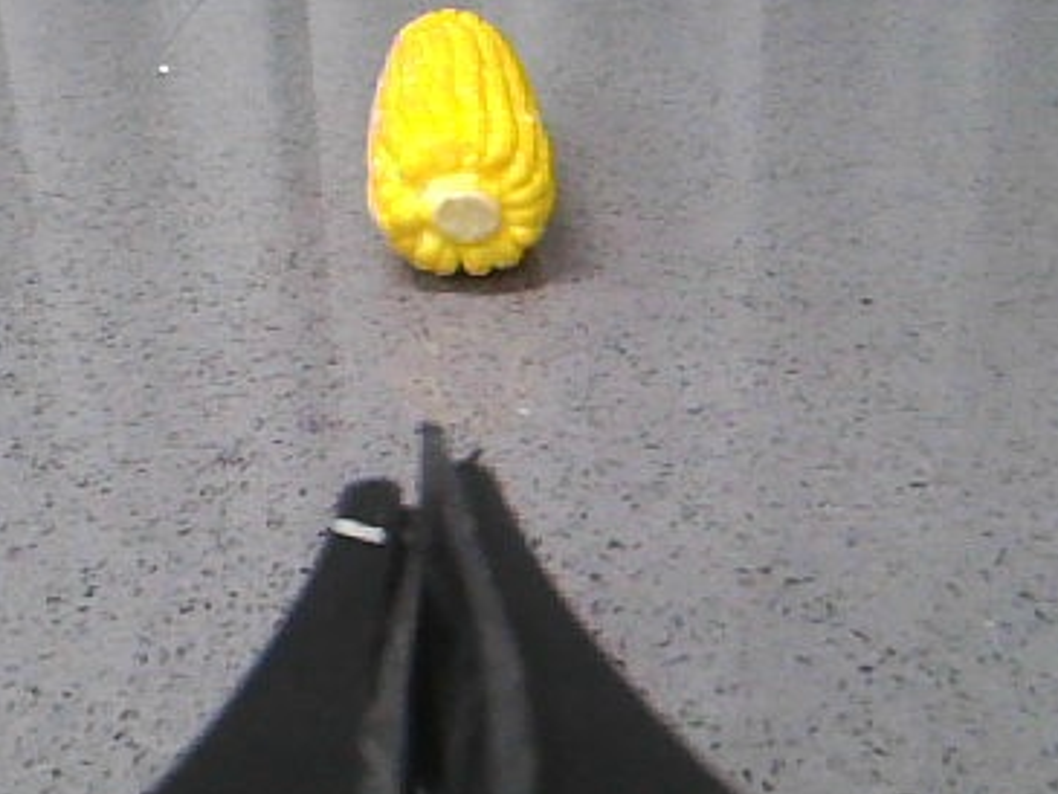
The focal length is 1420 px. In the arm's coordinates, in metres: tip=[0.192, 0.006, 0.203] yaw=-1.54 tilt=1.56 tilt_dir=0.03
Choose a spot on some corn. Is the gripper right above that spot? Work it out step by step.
Corn: at (465, 140)
Where the gripper would land: below the image
Offset right in the image ≈ 0.007 m
Offset up in the image ≈ 0.252 m
Image right, in the arm's axes = (cos(yaw), sin(yaw)) = (cos(-1.54), sin(-1.54)) = (0.031, -1.000)
Image up, in the arm's axes = (-sin(yaw), cos(yaw)) = (1.000, 0.031)
Move = offset right × image right + offset up × image up = 0.007 × (0.031, -1.000) + 0.252 × (1.000, 0.031) = (0.252, 0.001) m
New position = tip + move = (0.192, 0.006) + (0.252, 0.001) = (0.444, 0.007) m
Distance to move = √(0.252² + 0.001²) = 0.252 m
Lined up (within 0.02 m)? 0.252 ≥ 0.02, so no
